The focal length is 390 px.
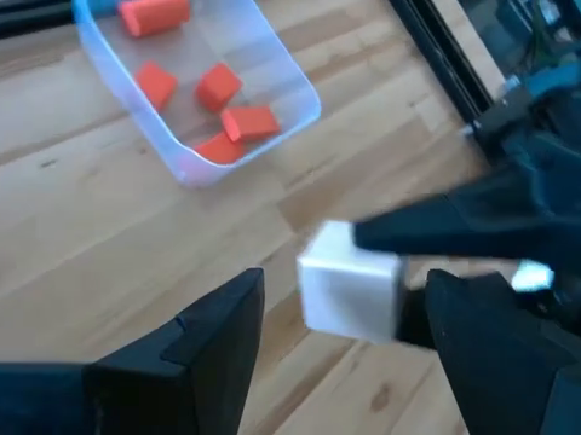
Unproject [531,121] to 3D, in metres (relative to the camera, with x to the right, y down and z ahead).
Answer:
(0.367, -0.146, 0.570)

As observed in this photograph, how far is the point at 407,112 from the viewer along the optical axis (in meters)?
0.548

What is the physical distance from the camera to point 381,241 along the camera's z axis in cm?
12.9

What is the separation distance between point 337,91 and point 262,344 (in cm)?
31.8

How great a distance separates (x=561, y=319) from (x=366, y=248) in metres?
0.093

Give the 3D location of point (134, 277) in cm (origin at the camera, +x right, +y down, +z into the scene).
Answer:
(-12.8, 5.0, 33.3)

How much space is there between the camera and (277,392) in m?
0.360

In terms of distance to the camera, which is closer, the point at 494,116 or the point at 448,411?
the point at 448,411

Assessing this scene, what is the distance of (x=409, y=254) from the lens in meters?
0.130

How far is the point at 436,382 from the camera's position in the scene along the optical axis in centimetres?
44.4

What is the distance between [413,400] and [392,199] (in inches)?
9.28

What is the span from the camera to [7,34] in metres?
0.336

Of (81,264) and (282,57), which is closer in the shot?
(81,264)

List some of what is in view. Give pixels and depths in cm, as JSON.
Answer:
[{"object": "block", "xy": [347, 294], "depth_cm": 13.1}]

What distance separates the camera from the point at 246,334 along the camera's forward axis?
0.086 metres

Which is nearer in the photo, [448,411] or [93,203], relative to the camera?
[93,203]

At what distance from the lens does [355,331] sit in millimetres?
137

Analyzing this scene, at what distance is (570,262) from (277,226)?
0.307 m
